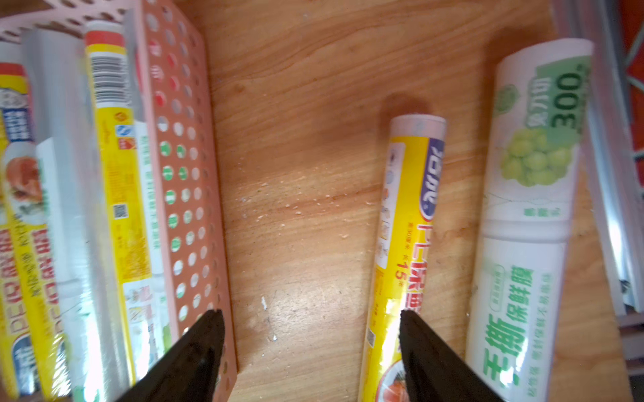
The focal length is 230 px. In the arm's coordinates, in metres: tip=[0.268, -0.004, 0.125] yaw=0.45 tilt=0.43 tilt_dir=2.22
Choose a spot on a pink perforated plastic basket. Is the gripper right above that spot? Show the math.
Pink perforated plastic basket: pixel (171, 42)
Going straight down, the gripper lands at: (328, 249)
Offset right in the image ≈ -0.113 m
Offset up in the image ≈ 0.150 m
Image right, in the arm's axes = (cos(yaw), sin(yaw)) = (cos(0.45), sin(0.45)) = (0.900, 0.435)
Image up, in the arm's axes = (-sin(yaw), cos(yaw)) = (-0.435, 0.900)
Move = offset right × image right + offset up × image up = -0.113 × (0.900, 0.435) + 0.150 × (-0.435, 0.900) = (-0.167, 0.086) m
Goal = tip + move = (0.268, -0.004) + (-0.167, 0.086) = (0.101, 0.082) m
Distance to move = √((-0.167)² + 0.086²) = 0.188 m
Lined up (within 0.02 m)? 0.188 ≥ 0.02, so no
